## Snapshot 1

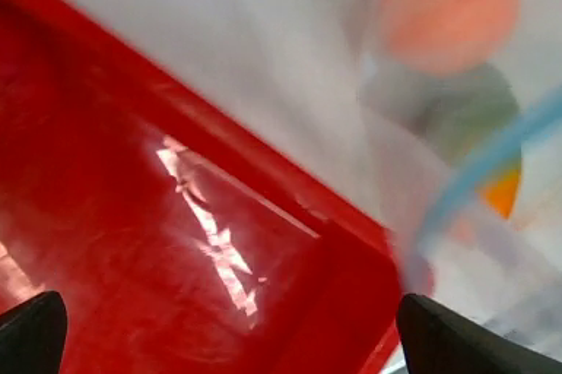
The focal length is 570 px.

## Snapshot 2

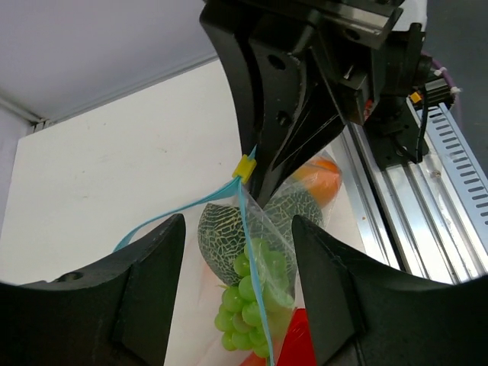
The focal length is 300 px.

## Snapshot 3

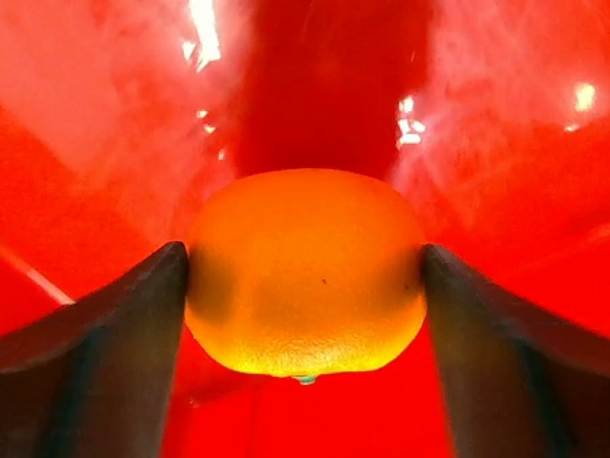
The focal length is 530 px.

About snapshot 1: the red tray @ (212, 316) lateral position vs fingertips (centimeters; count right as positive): -1.9
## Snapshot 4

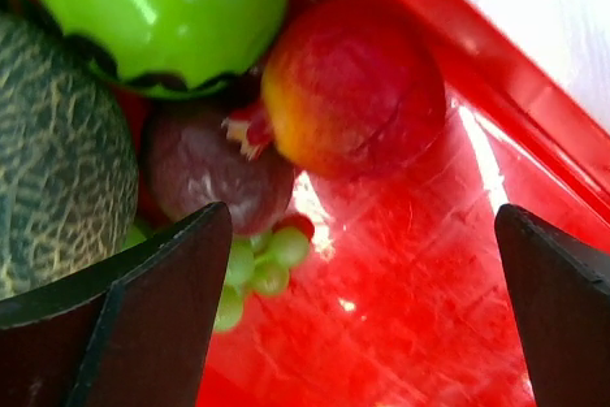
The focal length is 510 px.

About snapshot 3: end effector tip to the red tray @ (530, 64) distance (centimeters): 9.4
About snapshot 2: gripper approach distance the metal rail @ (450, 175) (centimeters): 19.1
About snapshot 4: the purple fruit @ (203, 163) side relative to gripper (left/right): left
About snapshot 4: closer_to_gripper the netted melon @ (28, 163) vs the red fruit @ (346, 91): red fruit
